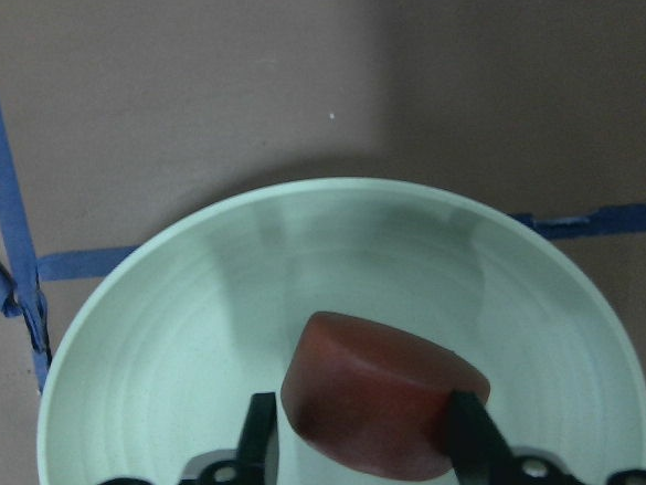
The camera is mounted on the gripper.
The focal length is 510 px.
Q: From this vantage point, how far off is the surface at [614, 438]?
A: 6.7 inches.
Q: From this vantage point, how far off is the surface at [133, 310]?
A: 6.5 inches.
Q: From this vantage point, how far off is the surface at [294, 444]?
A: 7.5 inches.
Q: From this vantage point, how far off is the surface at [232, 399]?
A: 7.3 inches.
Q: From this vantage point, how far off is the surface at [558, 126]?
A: 6.6 inches.
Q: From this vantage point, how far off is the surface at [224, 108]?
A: 6.5 inches.
